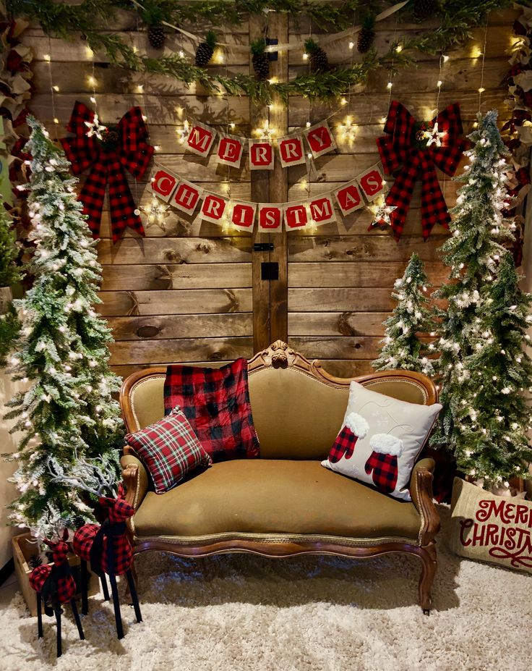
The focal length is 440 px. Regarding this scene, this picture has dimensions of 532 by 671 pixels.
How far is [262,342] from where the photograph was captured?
322cm

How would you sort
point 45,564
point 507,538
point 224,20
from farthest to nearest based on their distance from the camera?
point 224,20 → point 507,538 → point 45,564

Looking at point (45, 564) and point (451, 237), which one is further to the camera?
point (451, 237)

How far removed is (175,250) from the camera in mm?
3105

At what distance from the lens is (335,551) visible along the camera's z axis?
2047mm

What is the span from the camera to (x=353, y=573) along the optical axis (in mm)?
2281

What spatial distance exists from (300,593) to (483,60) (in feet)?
10.9

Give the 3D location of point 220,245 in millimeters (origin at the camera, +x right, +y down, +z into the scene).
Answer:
(-321, -628, 3107)

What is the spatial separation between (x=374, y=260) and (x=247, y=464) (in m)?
1.65

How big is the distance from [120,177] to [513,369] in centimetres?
270

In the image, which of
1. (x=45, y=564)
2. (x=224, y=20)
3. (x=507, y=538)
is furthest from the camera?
(x=224, y=20)

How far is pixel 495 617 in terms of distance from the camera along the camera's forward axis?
2020 millimetres

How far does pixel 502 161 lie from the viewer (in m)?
2.54

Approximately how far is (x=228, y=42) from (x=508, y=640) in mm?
3572

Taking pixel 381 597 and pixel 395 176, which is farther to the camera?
pixel 395 176

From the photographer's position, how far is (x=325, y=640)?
1906 mm

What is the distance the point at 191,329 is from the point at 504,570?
235 cm

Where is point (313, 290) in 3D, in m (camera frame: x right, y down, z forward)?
(0.34, -0.32, 3.15)

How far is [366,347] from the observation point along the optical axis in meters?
3.21

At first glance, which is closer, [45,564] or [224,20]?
[45,564]

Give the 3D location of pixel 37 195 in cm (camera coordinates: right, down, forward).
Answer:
(-121, -74, 236)

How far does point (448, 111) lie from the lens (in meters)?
2.89

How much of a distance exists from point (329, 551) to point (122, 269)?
2.22 m
